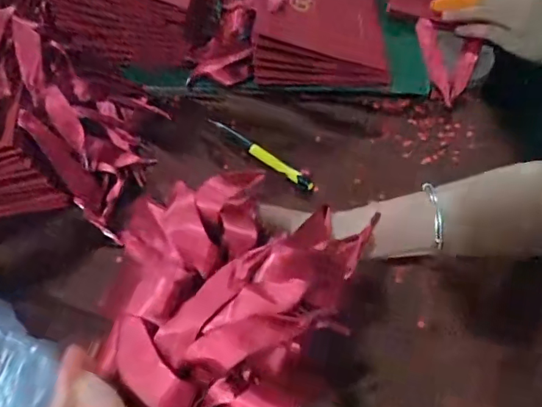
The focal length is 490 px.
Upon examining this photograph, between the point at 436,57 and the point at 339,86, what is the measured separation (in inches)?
4.69

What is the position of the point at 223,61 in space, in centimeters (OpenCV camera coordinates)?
(-4.9, -14.7, 50.3)

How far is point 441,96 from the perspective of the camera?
0.514 metres

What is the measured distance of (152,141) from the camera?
48.5cm

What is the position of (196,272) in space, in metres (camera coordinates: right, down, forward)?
(-0.038, 0.035, 0.248)

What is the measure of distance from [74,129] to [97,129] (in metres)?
0.023

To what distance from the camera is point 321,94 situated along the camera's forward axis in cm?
51.1

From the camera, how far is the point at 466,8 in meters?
0.538

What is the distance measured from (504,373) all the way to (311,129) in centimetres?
27.5

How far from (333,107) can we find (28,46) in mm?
290

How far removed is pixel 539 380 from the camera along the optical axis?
1.152 feet

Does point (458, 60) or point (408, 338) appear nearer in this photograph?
point (408, 338)

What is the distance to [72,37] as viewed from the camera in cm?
51.8

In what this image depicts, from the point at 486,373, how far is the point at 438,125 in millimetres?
247

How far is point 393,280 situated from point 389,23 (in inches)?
12.05

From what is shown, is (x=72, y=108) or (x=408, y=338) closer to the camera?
(x=408, y=338)

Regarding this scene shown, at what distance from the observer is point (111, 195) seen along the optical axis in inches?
17.52

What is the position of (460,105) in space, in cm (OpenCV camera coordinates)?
(20.2, -10.4, 51.5)

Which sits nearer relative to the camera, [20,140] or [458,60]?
[20,140]

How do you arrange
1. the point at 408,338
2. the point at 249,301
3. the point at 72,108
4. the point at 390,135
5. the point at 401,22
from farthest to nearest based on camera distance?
the point at 401,22 → the point at 390,135 → the point at 72,108 → the point at 408,338 → the point at 249,301

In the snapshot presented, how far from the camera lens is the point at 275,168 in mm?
469

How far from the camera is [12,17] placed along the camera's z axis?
1.354ft

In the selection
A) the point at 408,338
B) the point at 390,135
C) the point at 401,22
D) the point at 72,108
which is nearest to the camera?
the point at 408,338
